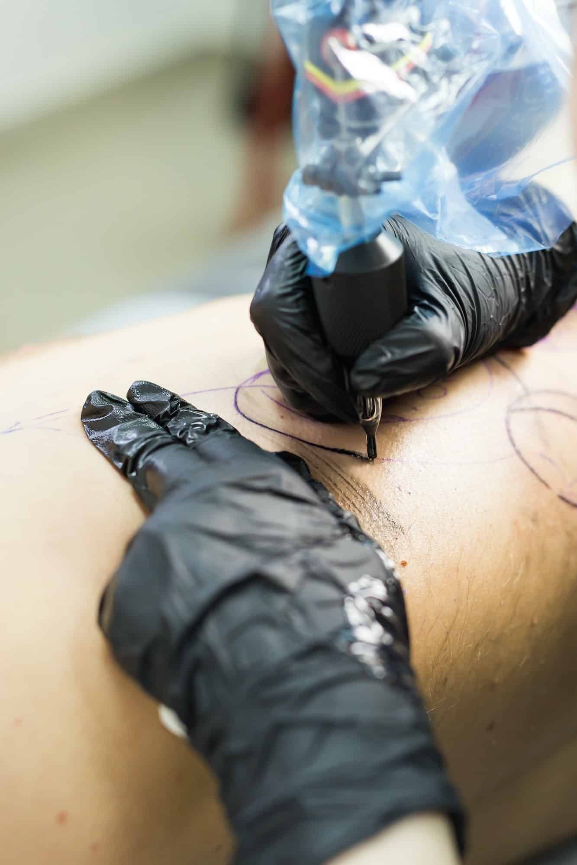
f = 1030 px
From the viewpoint, the surface at (540, 295) is farther than the surface at (52, 667) by approximately 4.5 inches.
In terms of distance to the camera, between the surface at (538, 315) and the tattoo machine grip at (363, 309) the larger belongs to the surface at (538, 315).
From where the picture was taken, the surface at (332, 636) is about 12.3 inches away.
The 3D distance between the surface at (540, 295) and the tattoo machine grip at (363, 309) comes to 5.5 inches.
